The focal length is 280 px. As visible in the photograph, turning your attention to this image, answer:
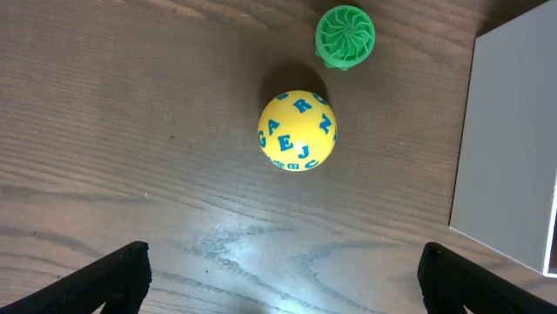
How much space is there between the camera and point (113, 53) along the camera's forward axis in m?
0.265

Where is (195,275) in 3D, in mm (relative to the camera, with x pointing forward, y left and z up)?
(278, 84, -116)

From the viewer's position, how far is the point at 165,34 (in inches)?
10.41

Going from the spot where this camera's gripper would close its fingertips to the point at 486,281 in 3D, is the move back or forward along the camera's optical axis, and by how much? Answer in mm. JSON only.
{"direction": "back", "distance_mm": 29}

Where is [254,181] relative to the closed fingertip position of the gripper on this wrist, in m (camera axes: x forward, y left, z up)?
(0.179, 0.024, 0.010)

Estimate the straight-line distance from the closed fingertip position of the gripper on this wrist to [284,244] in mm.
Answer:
190

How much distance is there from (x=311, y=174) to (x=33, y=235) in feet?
0.910

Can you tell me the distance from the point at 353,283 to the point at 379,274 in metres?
0.027

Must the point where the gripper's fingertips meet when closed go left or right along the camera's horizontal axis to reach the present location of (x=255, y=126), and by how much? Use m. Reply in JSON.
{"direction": "left", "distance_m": 0.023}

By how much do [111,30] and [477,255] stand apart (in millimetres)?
418

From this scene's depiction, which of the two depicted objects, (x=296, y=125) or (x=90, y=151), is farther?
(x=90, y=151)

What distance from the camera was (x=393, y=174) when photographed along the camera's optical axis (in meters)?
0.276

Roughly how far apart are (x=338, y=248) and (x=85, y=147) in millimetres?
264

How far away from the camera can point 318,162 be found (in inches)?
8.90

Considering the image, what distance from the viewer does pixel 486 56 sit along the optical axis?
252mm

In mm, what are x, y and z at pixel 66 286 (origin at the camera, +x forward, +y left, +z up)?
(63, 49, -29)

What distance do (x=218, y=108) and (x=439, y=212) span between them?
0.239m

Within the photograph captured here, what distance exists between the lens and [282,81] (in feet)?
0.882

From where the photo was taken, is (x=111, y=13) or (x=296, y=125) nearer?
(x=296, y=125)

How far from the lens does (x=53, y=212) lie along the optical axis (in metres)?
0.272

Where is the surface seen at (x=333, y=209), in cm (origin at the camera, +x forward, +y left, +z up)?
(27.7, -5.2, -5.1)

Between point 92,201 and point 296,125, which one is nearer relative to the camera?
point 296,125

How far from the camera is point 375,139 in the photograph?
10.77 inches

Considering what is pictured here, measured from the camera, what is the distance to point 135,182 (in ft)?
0.892

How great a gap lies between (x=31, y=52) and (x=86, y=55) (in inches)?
2.00
